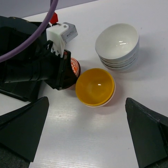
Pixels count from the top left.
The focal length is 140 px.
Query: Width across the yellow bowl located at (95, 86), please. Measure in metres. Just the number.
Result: 0.113
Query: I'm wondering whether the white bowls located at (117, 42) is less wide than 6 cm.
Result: no
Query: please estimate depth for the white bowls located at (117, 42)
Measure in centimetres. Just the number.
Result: 39.1
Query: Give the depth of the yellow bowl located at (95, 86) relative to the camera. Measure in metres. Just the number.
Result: 0.423
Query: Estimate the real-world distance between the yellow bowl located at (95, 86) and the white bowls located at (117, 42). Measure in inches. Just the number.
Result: 5.7
